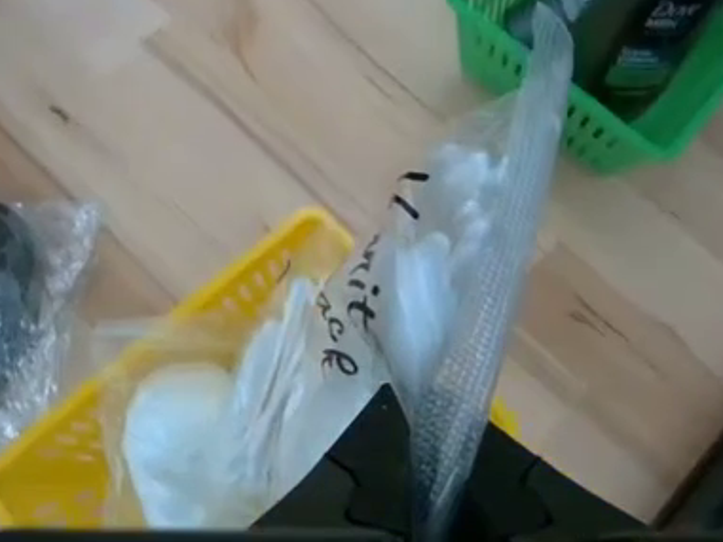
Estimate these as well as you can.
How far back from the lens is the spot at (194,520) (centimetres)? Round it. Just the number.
20
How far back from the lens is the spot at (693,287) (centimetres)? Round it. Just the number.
28
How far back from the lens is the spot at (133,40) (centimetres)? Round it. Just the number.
31
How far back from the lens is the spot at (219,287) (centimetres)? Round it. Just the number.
22
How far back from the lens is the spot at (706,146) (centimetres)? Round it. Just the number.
30
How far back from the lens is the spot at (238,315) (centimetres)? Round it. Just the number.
23
